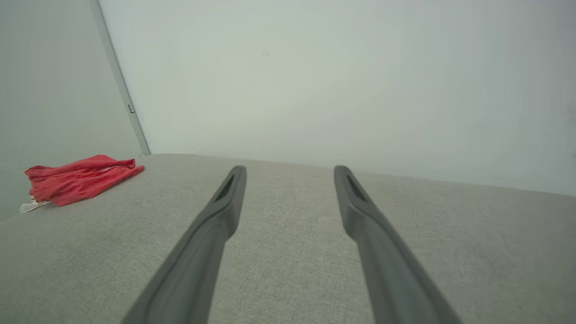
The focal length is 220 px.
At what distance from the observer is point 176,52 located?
0.74 meters

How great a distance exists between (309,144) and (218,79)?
368 mm

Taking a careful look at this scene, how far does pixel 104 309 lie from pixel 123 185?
1.024 ft

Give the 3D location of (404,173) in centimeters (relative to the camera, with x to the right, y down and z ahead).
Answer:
(33.1, 3.8, 61.0)

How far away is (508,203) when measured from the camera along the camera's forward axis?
33.6 centimetres

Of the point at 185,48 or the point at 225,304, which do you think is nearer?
the point at 225,304

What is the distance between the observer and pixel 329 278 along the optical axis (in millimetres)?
234

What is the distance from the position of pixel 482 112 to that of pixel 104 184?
33.95 inches

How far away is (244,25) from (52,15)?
0.63m

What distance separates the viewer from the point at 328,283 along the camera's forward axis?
228 millimetres

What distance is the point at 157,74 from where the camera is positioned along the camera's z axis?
810 mm

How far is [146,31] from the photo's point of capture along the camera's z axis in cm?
74.7

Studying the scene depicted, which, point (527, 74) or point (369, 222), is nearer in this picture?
point (369, 222)

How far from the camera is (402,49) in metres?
0.50

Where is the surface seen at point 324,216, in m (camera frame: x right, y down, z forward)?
(0.055, 0.084, 0.325)

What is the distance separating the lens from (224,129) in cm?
79.3

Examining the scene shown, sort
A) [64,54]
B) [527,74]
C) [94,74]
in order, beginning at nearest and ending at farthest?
[527,74] → [64,54] → [94,74]

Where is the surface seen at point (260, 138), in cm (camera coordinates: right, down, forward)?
(-9.1, -7.2, 75.0)

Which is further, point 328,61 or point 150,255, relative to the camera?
point 328,61

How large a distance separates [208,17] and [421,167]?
0.75m

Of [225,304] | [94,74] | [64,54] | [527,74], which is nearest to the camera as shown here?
[225,304]

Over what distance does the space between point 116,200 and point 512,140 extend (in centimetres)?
87.3

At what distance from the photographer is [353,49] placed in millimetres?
540
